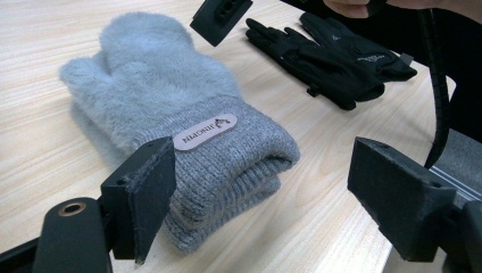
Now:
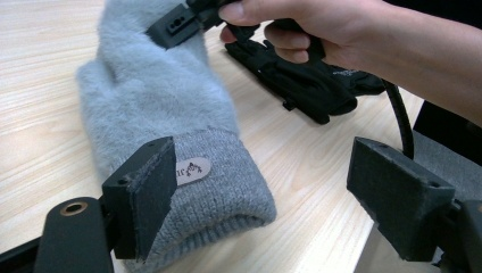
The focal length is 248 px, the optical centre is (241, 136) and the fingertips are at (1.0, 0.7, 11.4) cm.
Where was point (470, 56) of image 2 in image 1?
out of view
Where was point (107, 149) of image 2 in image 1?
[126, 126]
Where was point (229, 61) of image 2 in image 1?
[250, 49]
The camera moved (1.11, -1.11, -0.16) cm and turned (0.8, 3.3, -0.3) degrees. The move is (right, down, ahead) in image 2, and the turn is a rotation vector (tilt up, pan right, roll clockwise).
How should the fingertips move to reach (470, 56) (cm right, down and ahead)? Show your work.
Match in image 1: out of view, so can't triangulate
Depth by eye ~ 18.3 cm
Right of the camera ~ 17.1 cm
Down from the camera ~ -6.0 cm
From the fingertips = (right, down, depth) - fingertips = (17.1, -6.0, 18.3) - (1.0, 0.7, 11.4) = (16.1, -6.7, 6.9) cm
Between the fingers? no
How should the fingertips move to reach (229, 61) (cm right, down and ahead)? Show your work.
Match in image 1: (250, 49)
Lens distortion: small
With the camera's turn undone = (250, 49) rotated by (-0.8, -3.3, 0.3) degrees = (236, 53)
Parallax in y = 53 - 61 = -8 px, too small to triangulate
Depth by eye ~ 35.3 cm
Right of the camera = (x - centre x) * depth / focal length = (229 - 241) * 35.3 / 248 = -1.7 cm
Down from the camera = (y - centre y) * depth / focal length = (61 - 136) * 35.3 / 248 = -10.7 cm
From the fingertips = (right, down, depth) - fingertips = (-1.7, -10.7, 35.3) - (1.0, 0.7, 11.4) = (-2.7, -11.4, 23.9) cm
Between the fingers? no
